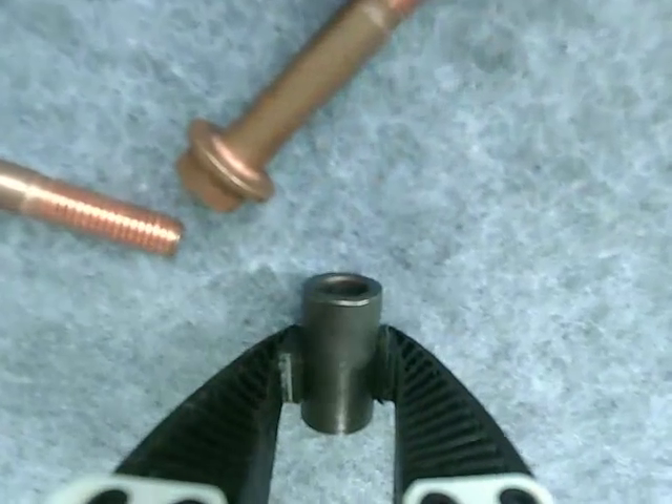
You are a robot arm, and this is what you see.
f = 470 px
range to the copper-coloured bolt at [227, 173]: 9 cm
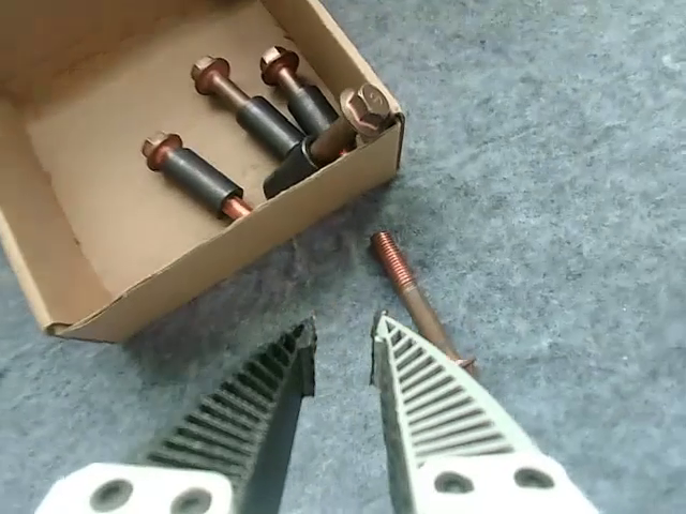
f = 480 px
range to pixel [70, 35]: 24 cm
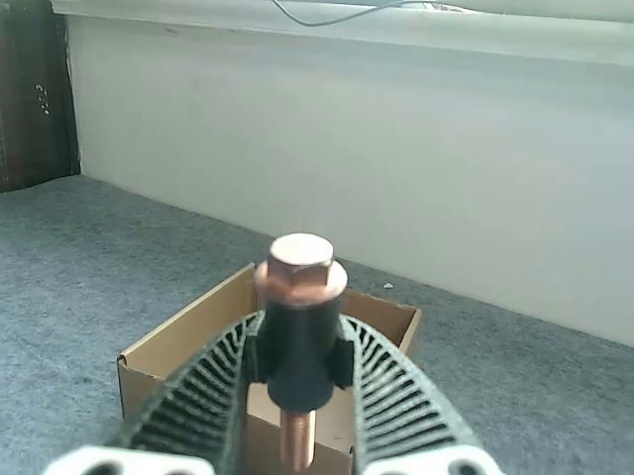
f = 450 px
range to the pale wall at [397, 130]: 45 cm
